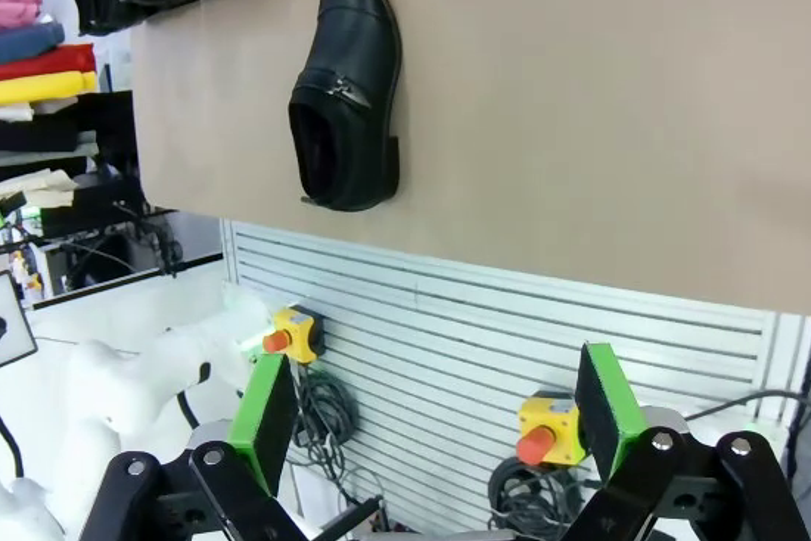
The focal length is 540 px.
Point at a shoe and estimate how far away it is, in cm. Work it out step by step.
Pixel: (344, 93)
Edges: (299, 80), (396, 83)
Size in the image = sqrt((396 - 299)^2 + (83 - 80)^2) = 97 px
True size: about 9.7 cm
Depth = focal length * true size / size in the image = 540 * 9.7 / 97 = 54.0 cm
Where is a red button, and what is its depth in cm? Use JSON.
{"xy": [534, 447], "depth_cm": 58.1}
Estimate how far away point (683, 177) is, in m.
0.396
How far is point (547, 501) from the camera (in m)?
0.679
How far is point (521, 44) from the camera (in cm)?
45.8
